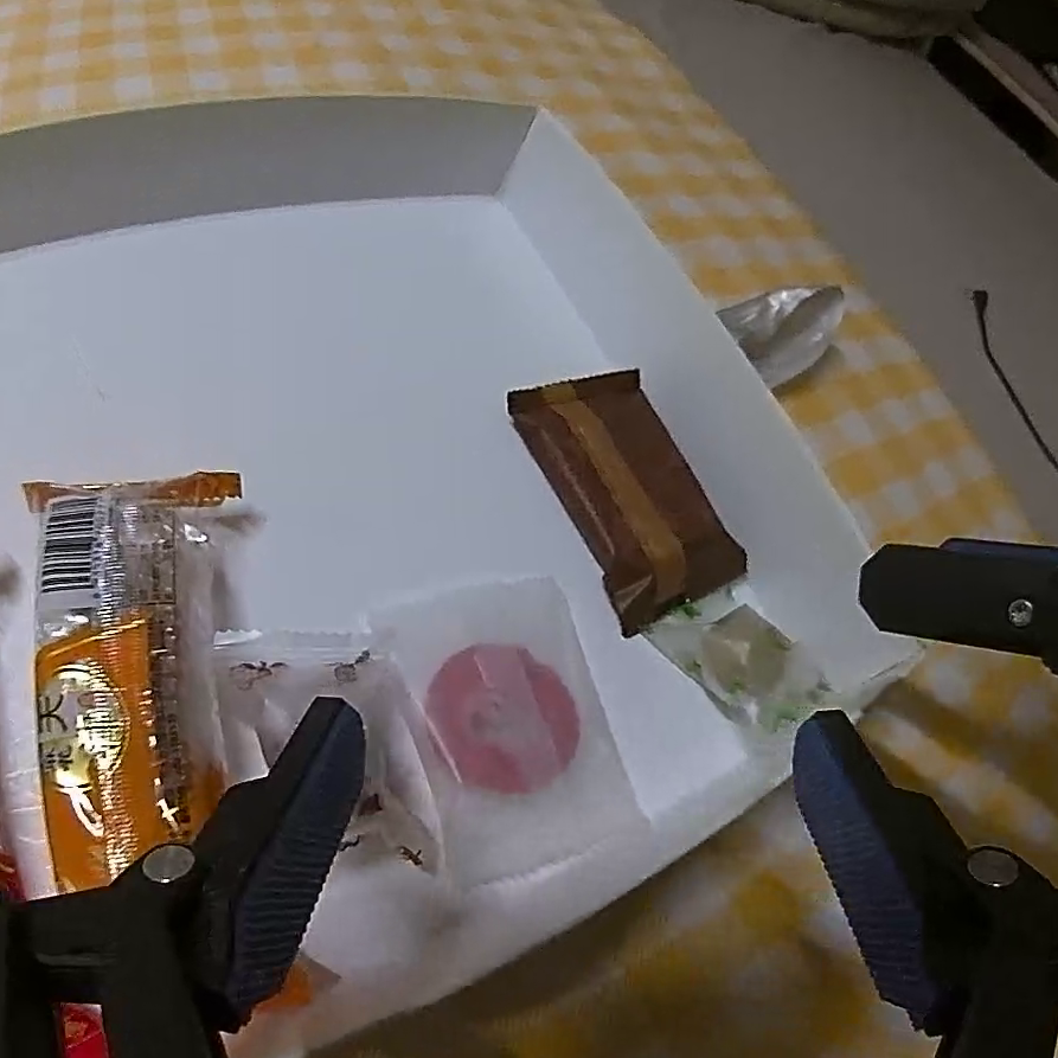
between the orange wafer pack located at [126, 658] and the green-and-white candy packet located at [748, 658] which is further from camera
The farther one is the green-and-white candy packet.
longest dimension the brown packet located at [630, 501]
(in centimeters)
8 centimeters end to end.
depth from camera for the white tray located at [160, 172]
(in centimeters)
Roughly 18 centimeters.
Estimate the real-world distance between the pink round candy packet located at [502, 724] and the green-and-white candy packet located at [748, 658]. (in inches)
Around 3 inches, point to point.
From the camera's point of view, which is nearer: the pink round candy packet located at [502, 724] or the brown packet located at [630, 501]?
The pink round candy packet.
